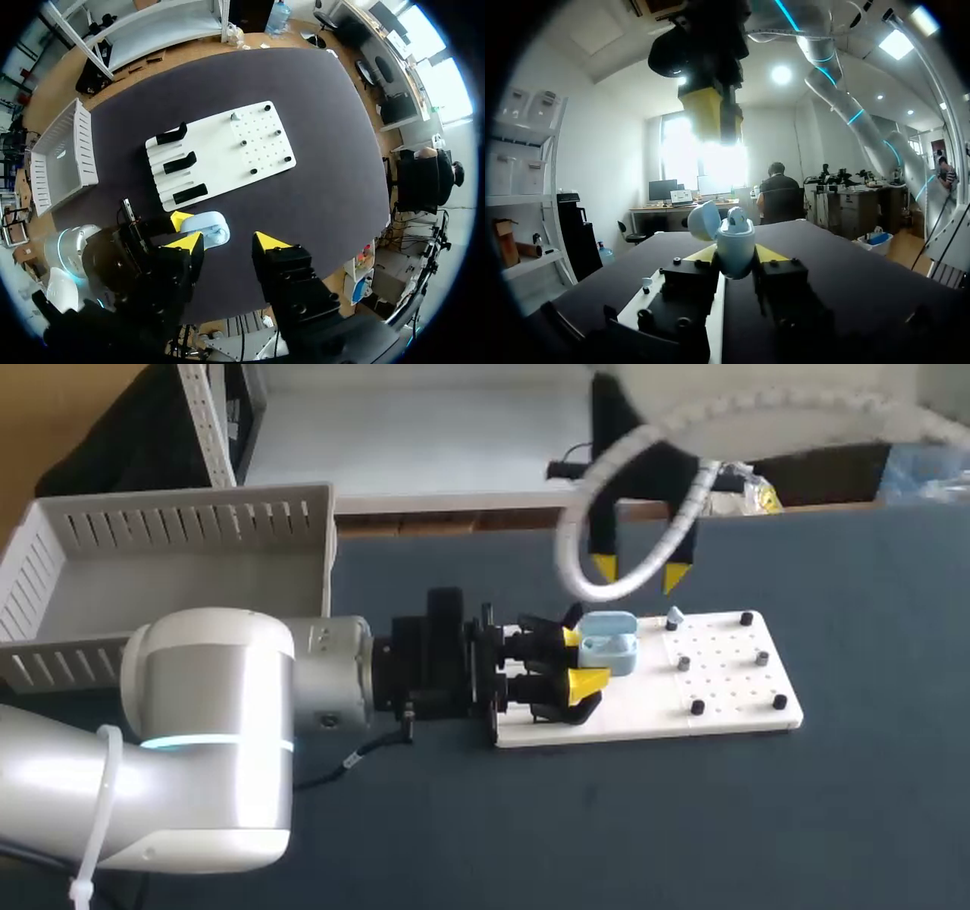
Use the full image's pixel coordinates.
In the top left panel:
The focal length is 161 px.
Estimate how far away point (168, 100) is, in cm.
32.2
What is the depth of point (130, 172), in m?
0.309
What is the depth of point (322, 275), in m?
0.333
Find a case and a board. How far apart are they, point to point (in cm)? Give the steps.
Case: pixel (208, 228), depth ≈ 16.1 cm
Board: pixel (228, 148), depth ≈ 32.1 cm
Offset in the image plane ≈ 11.3 cm
Depth offset = 32.1 − 16.1 = 16.0 cm
Straight-line distance = √(offset in the image plane² + depth offset²) = √(11.3² + 16.0²) = 19.6 cm
